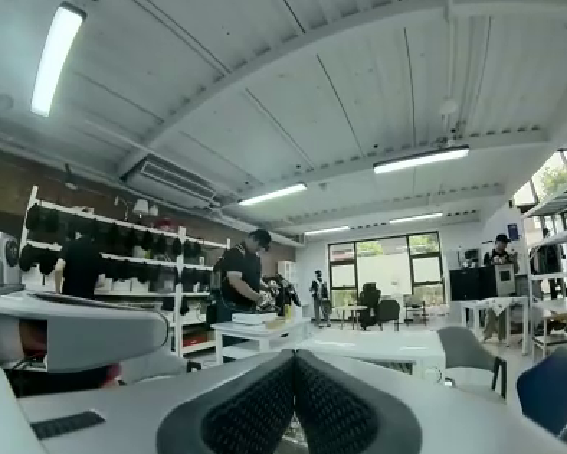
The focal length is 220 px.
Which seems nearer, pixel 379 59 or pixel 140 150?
pixel 379 59

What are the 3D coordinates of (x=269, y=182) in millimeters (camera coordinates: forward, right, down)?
(3736, -239, -777)

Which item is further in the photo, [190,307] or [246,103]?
[190,307]

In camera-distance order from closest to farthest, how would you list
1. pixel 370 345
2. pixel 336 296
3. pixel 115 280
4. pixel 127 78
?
pixel 370 345 → pixel 127 78 → pixel 115 280 → pixel 336 296

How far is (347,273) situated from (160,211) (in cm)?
409.4

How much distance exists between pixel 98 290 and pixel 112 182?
5.690ft

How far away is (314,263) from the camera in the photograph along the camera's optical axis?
511.7 centimetres

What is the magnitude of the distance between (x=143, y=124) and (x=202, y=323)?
299.5cm

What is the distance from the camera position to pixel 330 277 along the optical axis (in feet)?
16.88

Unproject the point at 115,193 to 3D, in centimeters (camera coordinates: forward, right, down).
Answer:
(293.2, -261.5, -54.5)

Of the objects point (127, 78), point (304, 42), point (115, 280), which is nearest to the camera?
point (304, 42)

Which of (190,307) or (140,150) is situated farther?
(190,307)

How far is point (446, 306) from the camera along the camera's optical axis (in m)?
3.82

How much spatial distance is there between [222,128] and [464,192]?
4622mm

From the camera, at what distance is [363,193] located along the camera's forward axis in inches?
164.84

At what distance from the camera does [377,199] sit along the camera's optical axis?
441.5 cm

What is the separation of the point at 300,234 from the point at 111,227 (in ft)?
13.23

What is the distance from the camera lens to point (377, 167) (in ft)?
8.41

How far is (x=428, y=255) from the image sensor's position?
419.9 centimetres

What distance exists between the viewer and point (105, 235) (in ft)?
7.61

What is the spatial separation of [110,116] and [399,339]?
3278 mm

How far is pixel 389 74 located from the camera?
168.7cm

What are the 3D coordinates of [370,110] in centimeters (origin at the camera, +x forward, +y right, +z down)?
(215.3, 94.7, -130.4)
